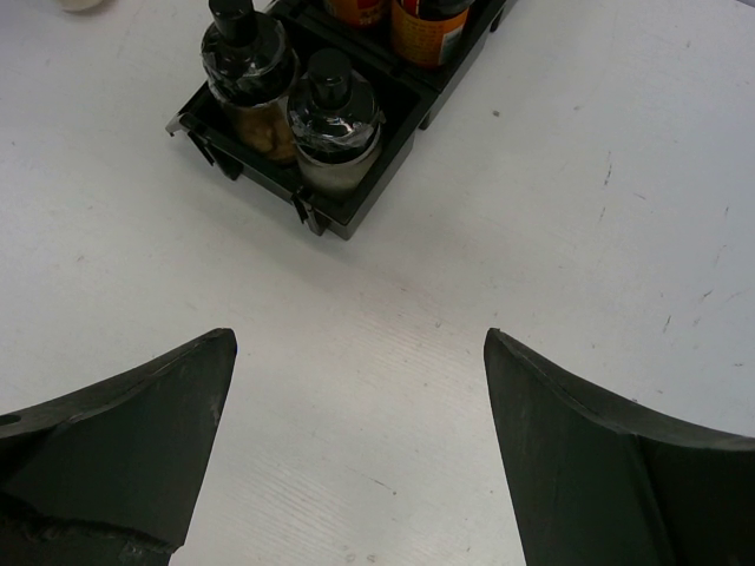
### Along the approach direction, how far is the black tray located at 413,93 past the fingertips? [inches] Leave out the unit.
9.3

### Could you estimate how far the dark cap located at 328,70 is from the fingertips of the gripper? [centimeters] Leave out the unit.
17.3

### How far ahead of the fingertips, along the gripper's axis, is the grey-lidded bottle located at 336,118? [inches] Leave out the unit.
6.8

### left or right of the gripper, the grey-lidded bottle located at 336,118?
left

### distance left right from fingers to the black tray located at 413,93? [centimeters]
right: 3.0

